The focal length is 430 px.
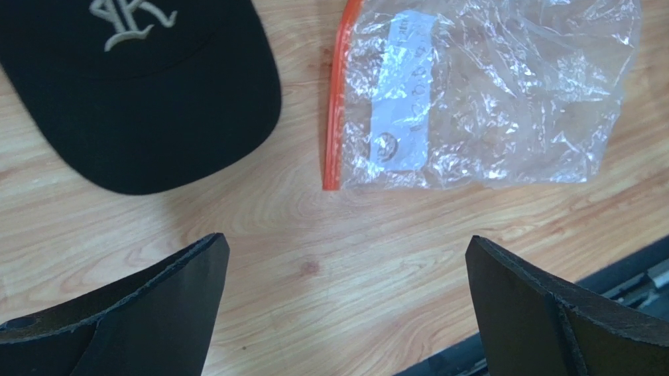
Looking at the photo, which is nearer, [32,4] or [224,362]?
[32,4]

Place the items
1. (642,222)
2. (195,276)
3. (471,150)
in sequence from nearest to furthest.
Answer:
(195,276)
(471,150)
(642,222)

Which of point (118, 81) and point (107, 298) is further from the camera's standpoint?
point (118, 81)

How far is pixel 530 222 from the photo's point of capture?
0.415m

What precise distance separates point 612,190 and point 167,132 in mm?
440

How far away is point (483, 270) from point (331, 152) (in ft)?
0.769

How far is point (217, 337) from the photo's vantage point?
1.069 ft

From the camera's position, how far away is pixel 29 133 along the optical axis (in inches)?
11.54

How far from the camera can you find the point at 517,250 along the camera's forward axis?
410mm

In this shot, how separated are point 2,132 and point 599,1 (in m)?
0.527

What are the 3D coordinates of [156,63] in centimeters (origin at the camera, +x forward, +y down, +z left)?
(27.4, -7.8, 11.2)

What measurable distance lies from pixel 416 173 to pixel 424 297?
0.362 ft

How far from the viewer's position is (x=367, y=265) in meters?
0.363

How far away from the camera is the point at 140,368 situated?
0.090 metres

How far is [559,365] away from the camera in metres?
0.083

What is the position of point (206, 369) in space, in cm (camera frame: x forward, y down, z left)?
(32.3, 13.6, 9.6)

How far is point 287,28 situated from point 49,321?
311 millimetres

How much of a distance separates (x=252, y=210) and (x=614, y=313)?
27.9cm

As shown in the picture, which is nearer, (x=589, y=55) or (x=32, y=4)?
(x=32, y=4)

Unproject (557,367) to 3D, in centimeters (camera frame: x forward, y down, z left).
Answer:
(8.4, 3.6, -4.5)

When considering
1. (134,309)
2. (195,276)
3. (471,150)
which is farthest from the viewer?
(471,150)

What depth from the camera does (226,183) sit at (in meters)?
0.331

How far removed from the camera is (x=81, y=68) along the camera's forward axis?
0.874ft
